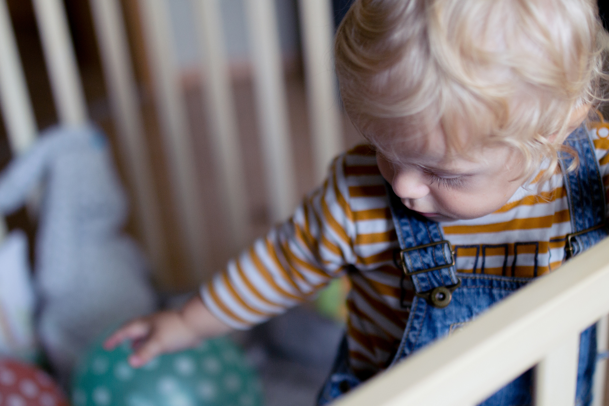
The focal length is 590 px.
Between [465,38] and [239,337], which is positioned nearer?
[465,38]

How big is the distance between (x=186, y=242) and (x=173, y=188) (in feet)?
1.42

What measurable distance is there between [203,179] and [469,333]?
1.83 meters

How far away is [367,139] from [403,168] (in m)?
0.03

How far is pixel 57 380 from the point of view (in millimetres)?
1036

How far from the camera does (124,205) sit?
45.7 inches

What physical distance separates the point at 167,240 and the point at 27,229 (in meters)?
0.40

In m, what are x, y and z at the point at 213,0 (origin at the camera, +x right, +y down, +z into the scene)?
(-0.17, -0.37, 1.09)

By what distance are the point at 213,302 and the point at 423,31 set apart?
368 millimetres

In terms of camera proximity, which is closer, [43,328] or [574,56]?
[574,56]

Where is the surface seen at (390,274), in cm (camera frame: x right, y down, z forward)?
(8, 7, 54)

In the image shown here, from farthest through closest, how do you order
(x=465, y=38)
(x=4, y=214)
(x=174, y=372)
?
(x=4, y=214), (x=174, y=372), (x=465, y=38)

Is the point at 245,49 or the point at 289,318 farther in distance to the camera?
the point at 245,49

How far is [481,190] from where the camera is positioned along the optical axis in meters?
0.43

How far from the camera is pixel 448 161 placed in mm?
392

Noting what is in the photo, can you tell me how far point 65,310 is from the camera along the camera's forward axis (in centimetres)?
103

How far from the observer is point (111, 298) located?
107 centimetres

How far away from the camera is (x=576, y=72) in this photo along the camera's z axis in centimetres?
38

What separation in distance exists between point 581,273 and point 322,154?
807mm

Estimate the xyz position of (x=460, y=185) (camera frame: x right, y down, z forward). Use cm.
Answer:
(11, -1, 42)

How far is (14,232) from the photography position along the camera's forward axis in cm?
112

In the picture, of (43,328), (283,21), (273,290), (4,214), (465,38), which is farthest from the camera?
(283,21)

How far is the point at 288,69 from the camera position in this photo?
301cm
